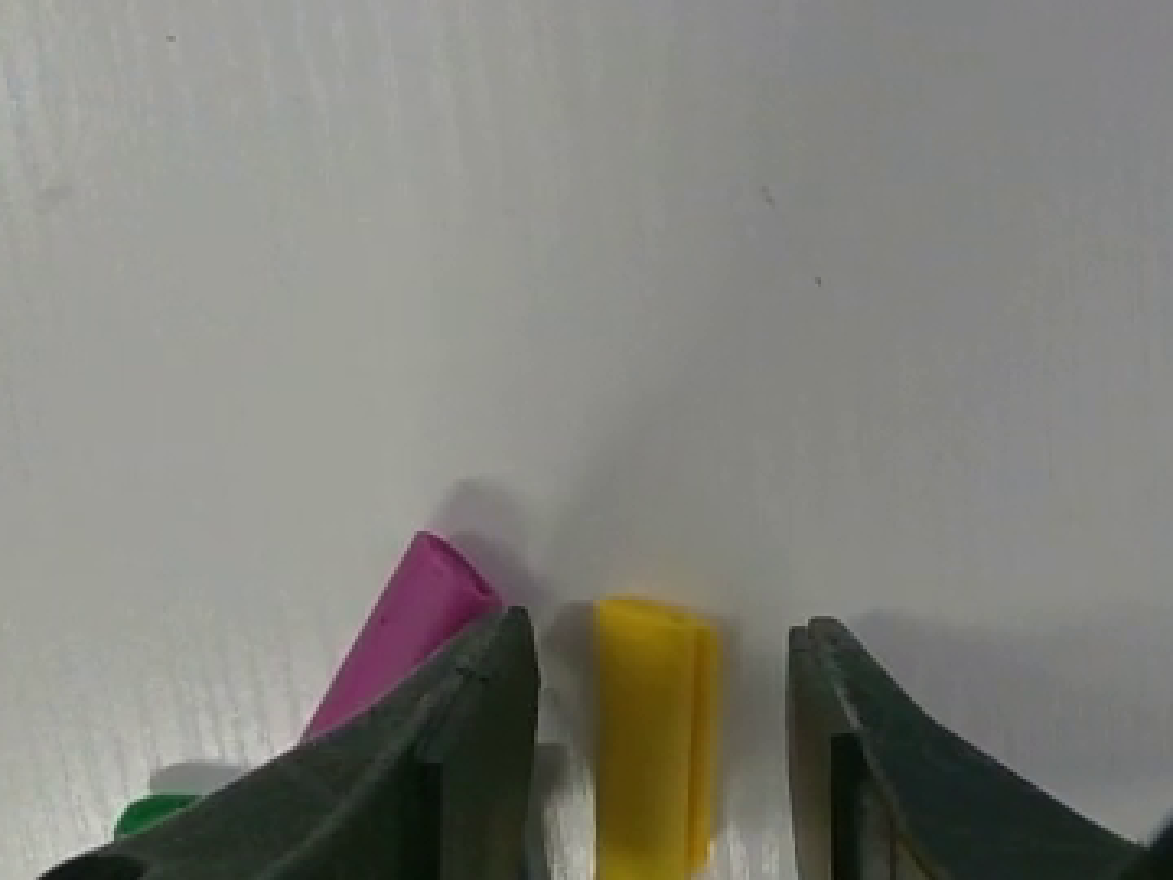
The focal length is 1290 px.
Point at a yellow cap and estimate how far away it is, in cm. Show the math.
Position in the image: (659, 650)
Endpoints: (599, 771), (713, 769)
Span in the image = √((713 − 599)² + (771 − 769)²) = 114 px
Physical span ≈ 1.4 cm
Depth = focal length × physical span / span in the image = 1290 × 1.4 / 114 = 15.8 cm
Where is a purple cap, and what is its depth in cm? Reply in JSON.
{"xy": [434, 591], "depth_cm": 14.7}
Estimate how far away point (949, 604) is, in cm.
15.5
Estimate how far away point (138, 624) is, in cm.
15.5
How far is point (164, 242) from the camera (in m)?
0.148
